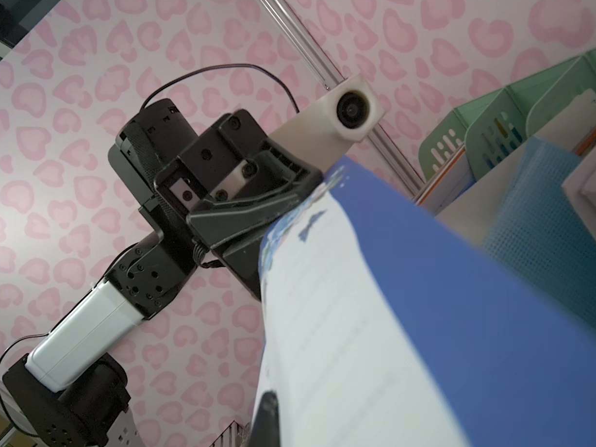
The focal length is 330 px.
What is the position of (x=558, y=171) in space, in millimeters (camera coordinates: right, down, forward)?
(192, -36, 256)

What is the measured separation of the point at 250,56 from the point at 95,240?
1.785ft

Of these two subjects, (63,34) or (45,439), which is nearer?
(45,439)

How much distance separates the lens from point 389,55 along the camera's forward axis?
0.604 m

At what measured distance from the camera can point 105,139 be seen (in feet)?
2.358

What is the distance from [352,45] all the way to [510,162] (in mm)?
468

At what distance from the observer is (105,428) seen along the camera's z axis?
0.386 meters

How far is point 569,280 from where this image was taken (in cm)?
25.2

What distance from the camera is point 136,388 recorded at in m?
0.785

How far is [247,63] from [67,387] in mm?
676

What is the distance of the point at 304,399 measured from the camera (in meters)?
0.073

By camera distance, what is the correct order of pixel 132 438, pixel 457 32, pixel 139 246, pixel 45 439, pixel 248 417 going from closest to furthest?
pixel 139 246 → pixel 45 439 → pixel 132 438 → pixel 457 32 → pixel 248 417

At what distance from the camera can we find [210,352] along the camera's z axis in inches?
32.05

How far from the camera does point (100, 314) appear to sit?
31.0 cm

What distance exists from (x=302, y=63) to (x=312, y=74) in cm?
3.3

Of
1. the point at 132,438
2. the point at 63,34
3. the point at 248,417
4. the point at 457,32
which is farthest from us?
the point at 248,417

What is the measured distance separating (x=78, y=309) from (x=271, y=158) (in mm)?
268

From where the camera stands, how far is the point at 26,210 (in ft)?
2.289

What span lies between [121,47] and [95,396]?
0.667m

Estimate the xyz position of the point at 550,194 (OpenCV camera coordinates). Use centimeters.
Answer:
(18.4, -2.0, 25.3)

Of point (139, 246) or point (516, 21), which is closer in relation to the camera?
point (139, 246)

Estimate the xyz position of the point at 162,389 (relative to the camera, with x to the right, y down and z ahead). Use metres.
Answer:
(-0.344, 0.391, 0.799)
